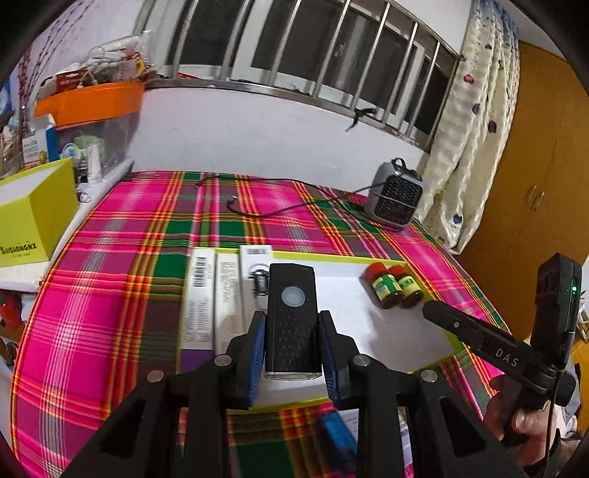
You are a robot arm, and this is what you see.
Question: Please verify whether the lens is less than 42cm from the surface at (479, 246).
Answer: nope

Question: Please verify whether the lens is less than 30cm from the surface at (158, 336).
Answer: yep

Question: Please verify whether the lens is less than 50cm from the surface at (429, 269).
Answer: yep

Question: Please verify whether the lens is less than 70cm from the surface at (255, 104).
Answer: yep

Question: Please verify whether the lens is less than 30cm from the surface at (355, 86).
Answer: nope

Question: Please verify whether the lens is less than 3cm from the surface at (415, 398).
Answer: nope

